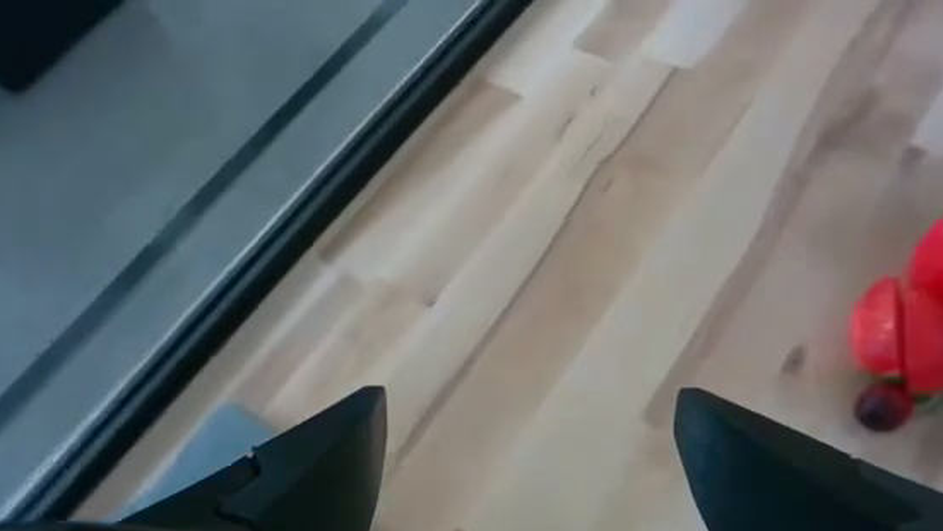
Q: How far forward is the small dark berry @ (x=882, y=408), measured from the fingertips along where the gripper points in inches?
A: Along the tool axis, the small dark berry @ (x=882, y=408) sits beyond the tool tip by 4.6 inches.
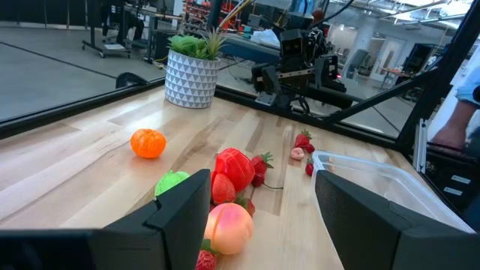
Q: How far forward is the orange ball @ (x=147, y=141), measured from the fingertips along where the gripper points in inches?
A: Along the tool axis, the orange ball @ (x=147, y=141) sits beyond the tool tip by 9.9 inches.
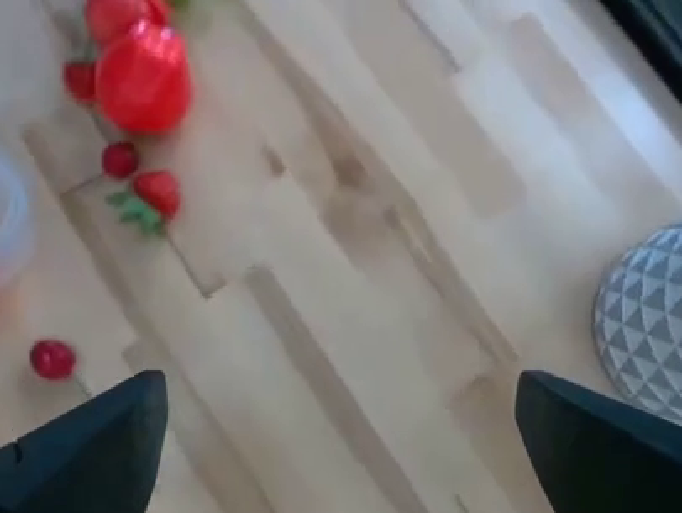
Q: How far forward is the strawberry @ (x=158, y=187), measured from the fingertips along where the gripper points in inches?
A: Along the tool axis, the strawberry @ (x=158, y=187) sits beyond the tool tip by 8.6 inches.
